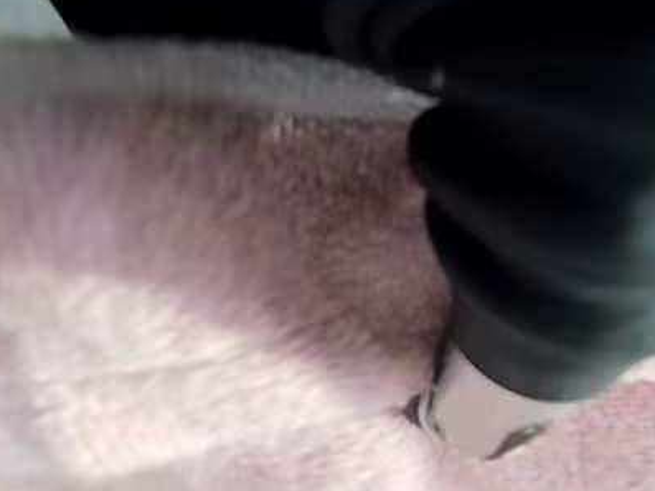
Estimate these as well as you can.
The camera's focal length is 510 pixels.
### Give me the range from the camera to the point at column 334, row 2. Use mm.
67

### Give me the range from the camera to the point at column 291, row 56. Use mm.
113

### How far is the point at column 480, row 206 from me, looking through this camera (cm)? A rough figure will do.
8

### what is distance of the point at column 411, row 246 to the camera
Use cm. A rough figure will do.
11

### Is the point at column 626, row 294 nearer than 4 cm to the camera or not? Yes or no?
No.

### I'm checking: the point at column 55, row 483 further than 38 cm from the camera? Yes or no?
No.

